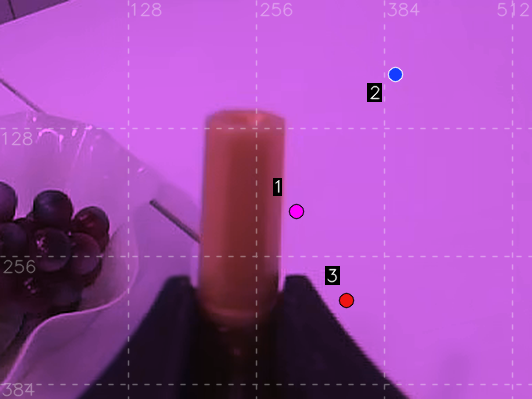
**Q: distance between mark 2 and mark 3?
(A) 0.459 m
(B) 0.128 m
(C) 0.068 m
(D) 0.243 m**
(D) 0.243 m

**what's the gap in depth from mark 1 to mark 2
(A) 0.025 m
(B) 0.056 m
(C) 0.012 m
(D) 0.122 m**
(D) 0.122 m

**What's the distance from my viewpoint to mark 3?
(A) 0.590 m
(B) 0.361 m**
(B) 0.361 m

